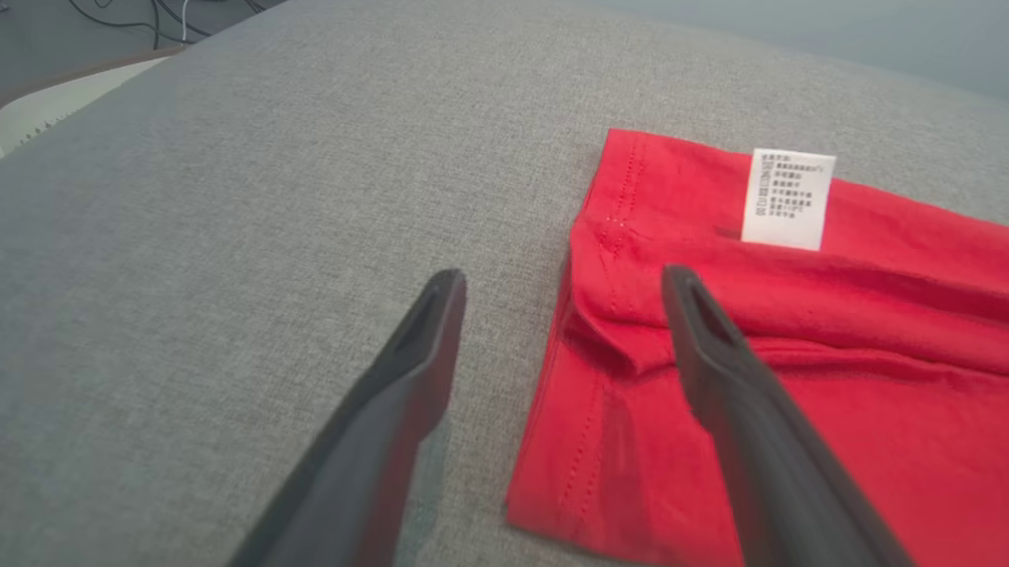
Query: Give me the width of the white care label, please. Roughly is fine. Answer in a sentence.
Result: The white care label is roughly 0.03 metres across.
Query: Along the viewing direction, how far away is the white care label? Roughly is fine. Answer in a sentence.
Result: The scene depth at the white care label is 0.17 metres.
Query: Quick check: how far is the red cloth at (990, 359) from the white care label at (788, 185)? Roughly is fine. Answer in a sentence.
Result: A straight line from the red cloth at (990, 359) to the white care label at (788, 185) would be 0.09 metres long.
